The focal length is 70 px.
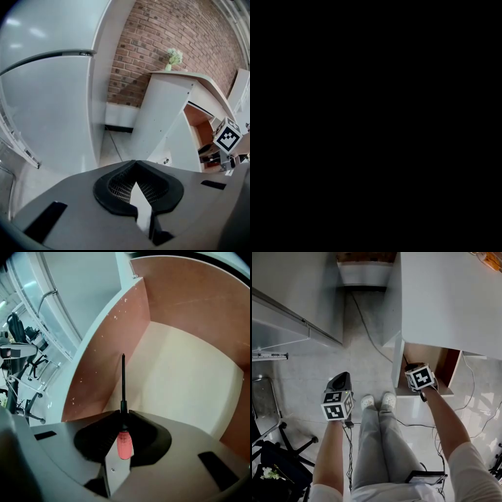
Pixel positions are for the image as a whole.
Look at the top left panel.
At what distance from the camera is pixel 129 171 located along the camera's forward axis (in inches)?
3.27

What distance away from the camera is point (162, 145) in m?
0.350

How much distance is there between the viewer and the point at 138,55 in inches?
19.90

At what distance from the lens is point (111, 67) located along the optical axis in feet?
1.723

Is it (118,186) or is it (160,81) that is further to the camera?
(160,81)

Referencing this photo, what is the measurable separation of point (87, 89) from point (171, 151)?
14.04 inches

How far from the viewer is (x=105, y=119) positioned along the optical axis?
0.879 m

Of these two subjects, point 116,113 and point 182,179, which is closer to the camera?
point 182,179

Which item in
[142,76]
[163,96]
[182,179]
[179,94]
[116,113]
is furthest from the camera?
[116,113]

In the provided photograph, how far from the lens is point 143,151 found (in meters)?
0.502

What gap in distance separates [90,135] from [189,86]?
1.225ft

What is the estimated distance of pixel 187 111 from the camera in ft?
0.842

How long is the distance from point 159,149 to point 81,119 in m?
0.395

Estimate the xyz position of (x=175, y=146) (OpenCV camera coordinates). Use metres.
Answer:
(0.198, 0.086, 0.248)

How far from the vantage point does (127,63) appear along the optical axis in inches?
21.73

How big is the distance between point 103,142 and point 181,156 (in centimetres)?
73.2

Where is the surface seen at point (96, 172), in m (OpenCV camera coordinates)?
(-0.032, 0.050, 0.070)
